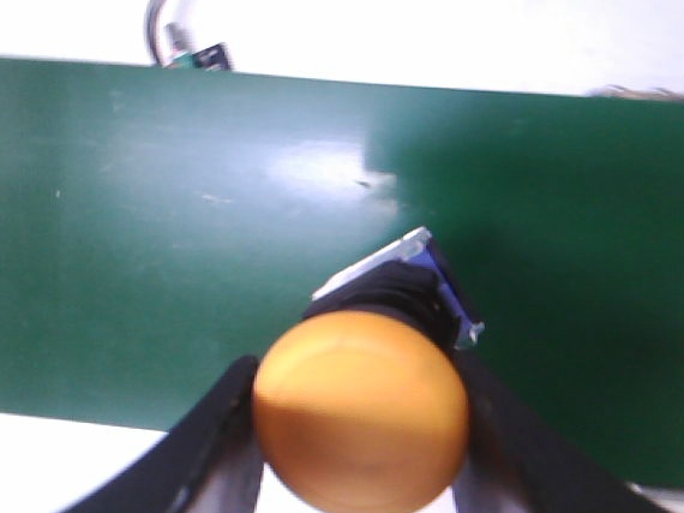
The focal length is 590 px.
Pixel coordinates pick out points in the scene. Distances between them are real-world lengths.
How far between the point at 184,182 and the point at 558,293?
15.1cm

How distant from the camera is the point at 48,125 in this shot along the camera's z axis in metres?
0.236

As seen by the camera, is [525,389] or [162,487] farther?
[525,389]

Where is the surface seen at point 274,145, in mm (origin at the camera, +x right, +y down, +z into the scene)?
(-26, -43, 228)

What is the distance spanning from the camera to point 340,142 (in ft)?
0.737

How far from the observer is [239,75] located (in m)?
0.225

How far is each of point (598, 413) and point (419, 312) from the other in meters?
0.144

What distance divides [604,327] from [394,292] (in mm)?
133

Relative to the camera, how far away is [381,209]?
0.227 m

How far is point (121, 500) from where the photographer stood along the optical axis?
2.74 inches

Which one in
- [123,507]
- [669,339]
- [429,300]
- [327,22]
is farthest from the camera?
[327,22]

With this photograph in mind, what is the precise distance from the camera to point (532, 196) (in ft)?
0.721

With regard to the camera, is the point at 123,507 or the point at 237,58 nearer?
the point at 123,507

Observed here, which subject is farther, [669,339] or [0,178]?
[0,178]

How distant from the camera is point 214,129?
229mm

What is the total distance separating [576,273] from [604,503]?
0.550 feet

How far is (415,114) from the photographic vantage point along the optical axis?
0.721ft

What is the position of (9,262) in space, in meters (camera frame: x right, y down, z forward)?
(-0.137, 0.002, 0.247)

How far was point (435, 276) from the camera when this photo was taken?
6.10 inches

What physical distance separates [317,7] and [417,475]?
0.822ft

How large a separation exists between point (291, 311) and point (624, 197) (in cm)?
13.3

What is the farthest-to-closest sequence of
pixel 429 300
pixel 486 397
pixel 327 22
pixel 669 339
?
1. pixel 327 22
2. pixel 669 339
3. pixel 429 300
4. pixel 486 397

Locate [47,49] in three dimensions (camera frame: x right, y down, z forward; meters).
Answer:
(-0.152, -0.107, 0.307)
